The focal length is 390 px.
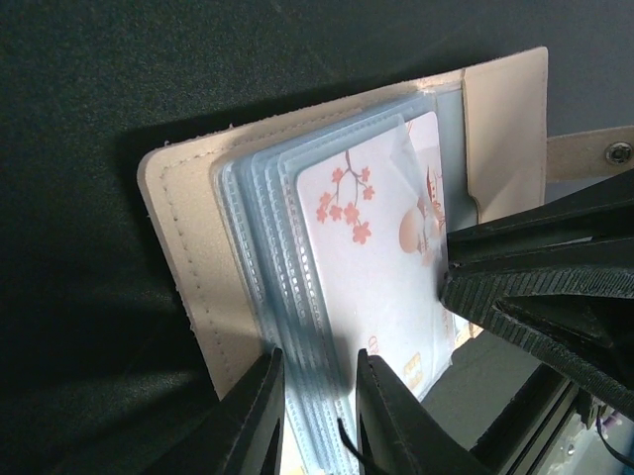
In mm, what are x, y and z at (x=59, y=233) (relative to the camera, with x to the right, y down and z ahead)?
(-44, -1, 66)

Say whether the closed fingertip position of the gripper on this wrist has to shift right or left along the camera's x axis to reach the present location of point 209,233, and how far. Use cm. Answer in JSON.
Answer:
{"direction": "left", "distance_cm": 2.2}

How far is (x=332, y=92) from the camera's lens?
99mm

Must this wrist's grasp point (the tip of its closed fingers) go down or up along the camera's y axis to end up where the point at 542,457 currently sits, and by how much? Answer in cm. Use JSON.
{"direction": "down", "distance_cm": 12.9}

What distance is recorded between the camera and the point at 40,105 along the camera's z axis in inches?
2.40

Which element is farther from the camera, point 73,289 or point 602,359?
point 602,359

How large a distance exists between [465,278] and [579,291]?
3.0 cm

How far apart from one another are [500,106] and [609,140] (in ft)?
0.16

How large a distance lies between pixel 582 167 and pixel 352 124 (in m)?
0.12

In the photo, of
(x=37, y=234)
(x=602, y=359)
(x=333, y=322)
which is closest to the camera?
(x=37, y=234)

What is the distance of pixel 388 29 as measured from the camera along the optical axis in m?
0.11

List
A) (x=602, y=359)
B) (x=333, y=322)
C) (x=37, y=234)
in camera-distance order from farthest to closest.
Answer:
(x=602, y=359) → (x=333, y=322) → (x=37, y=234)

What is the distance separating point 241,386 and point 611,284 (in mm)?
97

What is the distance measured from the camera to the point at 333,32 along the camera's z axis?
96 mm

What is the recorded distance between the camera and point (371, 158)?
93 mm

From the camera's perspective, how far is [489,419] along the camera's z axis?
21.1 centimetres

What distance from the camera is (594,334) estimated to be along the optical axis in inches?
5.15

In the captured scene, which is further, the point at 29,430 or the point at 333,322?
the point at 333,322

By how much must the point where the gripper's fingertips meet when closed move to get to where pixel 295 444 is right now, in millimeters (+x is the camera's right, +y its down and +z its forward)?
(-6, 20, 5)

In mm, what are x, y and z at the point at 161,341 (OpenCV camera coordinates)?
(-33, 21, 81)

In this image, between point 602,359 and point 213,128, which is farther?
point 602,359

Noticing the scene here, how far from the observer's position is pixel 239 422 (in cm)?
6.1

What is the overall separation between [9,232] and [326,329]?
6.3 cm

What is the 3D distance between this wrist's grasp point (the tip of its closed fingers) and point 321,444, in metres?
0.02

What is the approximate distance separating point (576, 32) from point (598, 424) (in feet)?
1.18

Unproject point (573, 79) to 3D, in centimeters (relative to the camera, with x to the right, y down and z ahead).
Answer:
(13.5, -8.6, 20.4)

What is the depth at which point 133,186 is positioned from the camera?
0.237 ft
